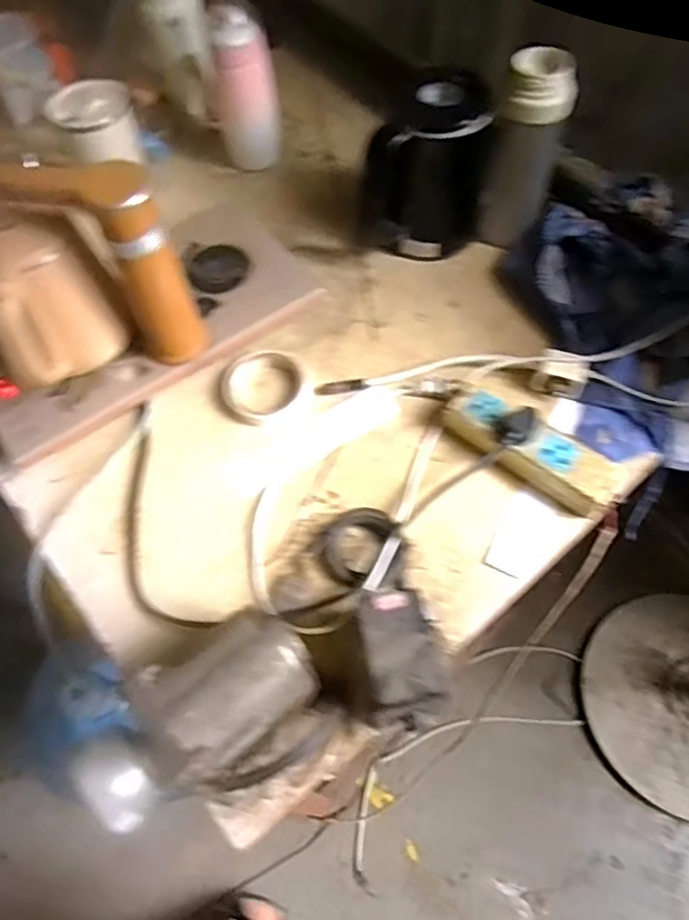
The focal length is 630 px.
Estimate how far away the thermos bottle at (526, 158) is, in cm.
69.0
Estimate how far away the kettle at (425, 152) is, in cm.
72.0
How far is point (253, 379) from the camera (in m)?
0.682
